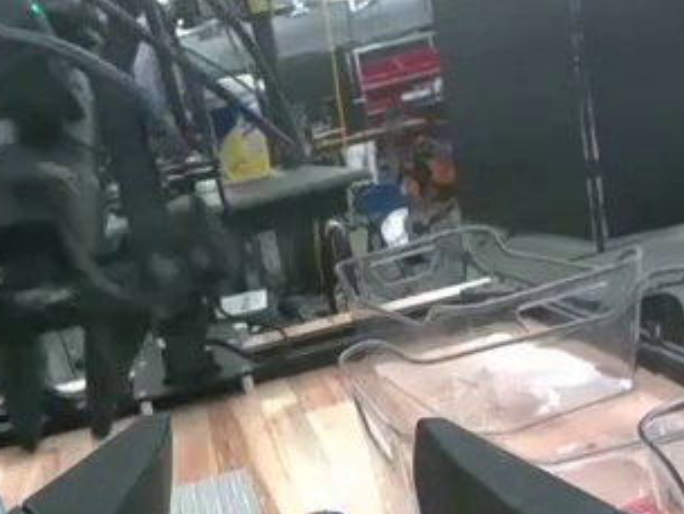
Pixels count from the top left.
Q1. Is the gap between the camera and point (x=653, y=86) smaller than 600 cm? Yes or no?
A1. yes

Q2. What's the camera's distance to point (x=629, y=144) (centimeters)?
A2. around 389.2 cm

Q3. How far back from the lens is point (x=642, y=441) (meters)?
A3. around 0.312 m

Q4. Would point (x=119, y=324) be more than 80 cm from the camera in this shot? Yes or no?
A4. no

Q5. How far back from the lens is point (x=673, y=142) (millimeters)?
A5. around 3919 mm

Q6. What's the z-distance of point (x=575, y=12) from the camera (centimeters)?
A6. around 376.6 cm

